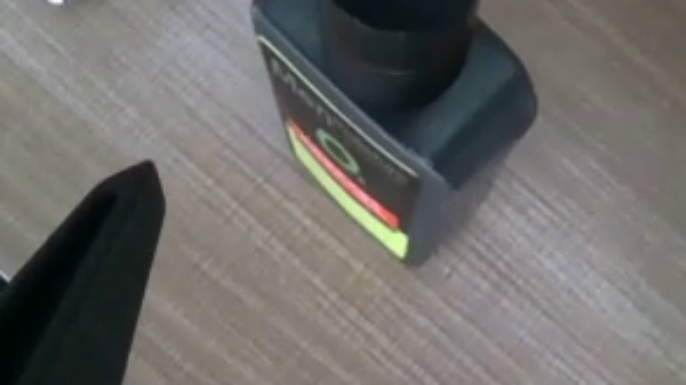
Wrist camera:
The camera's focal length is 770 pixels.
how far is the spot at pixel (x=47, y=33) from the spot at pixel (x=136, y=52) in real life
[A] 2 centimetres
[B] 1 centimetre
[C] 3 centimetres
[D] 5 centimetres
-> C
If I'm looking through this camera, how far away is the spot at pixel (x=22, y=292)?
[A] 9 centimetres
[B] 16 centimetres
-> A
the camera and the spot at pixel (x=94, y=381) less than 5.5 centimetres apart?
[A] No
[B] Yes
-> A
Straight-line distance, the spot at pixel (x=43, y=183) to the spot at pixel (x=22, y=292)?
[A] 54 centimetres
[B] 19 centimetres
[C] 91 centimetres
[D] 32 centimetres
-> B
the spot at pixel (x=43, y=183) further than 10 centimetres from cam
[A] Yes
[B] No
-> A
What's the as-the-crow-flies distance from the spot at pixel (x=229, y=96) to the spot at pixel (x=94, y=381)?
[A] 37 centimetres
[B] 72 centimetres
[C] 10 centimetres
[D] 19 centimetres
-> D
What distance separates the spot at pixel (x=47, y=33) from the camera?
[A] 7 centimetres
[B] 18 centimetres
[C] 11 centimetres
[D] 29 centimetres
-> D
